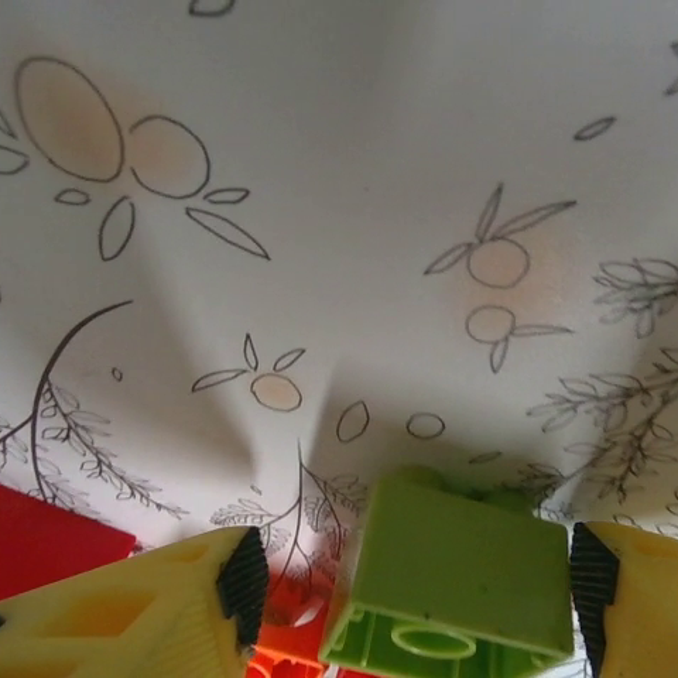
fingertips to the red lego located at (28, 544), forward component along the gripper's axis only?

about 0.019 m

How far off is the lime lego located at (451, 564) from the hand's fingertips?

about 0.013 m

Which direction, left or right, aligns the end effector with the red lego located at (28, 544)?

left

